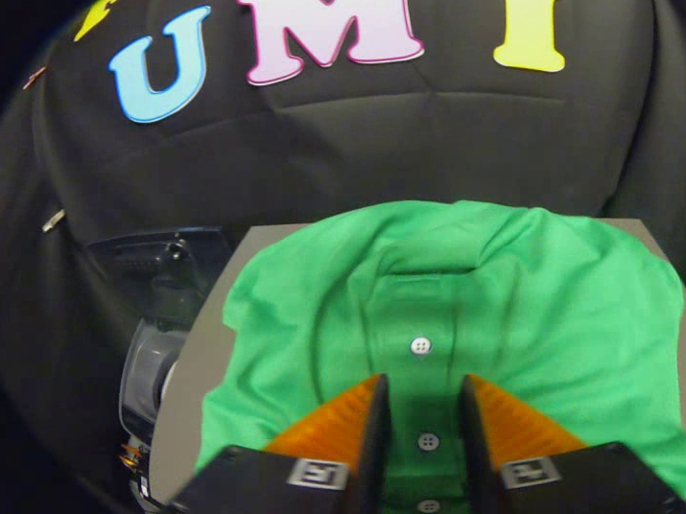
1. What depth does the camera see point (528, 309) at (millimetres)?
133 mm.
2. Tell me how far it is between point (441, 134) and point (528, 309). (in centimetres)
56.7 cm.
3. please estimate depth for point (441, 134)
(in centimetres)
58.5 cm.
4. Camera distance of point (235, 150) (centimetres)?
65.4 cm.
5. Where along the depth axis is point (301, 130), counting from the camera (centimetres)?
61.4 cm.
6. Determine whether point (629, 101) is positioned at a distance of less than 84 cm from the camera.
Yes.
